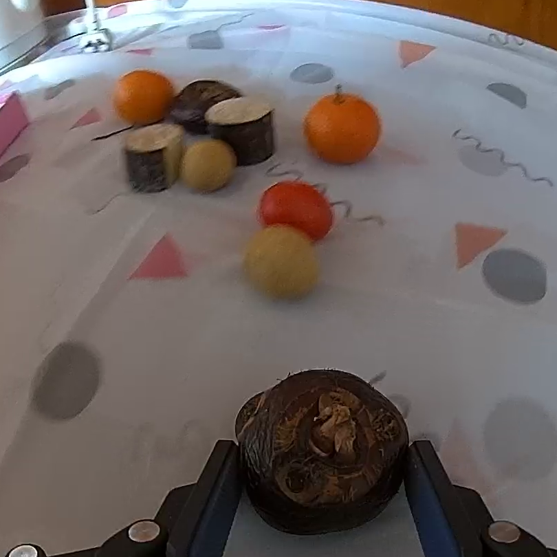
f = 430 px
Scanning this photo from bottom to top, which of the dark brown wrinkled fruit seen at (322, 439) or the red tomato seen at (295, 203) do you reach last?
the red tomato
Towing the red tomato seen at (295, 203) and the dark brown wrinkled fruit seen at (322, 439) away from the lens together, is the red tomato seen at (295, 203) the trailing one?
no
